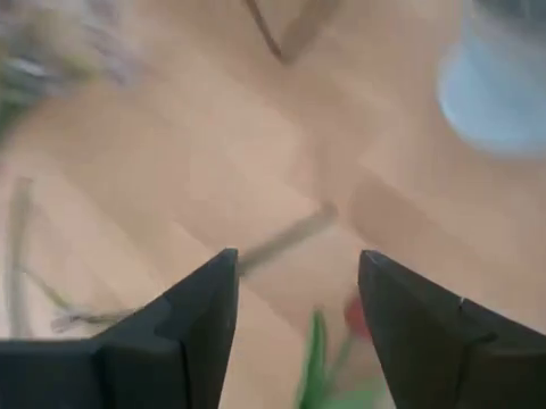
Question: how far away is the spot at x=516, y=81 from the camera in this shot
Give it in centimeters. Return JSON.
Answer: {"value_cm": 26.5}

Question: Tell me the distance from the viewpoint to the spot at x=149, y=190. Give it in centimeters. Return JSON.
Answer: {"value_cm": 34.7}

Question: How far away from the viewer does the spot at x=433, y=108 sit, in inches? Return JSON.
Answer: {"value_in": 11.6}

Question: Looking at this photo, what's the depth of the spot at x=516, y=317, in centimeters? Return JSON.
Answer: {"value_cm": 26.3}

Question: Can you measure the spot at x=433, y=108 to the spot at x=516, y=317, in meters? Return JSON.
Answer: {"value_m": 0.166}

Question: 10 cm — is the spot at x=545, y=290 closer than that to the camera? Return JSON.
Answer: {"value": false}

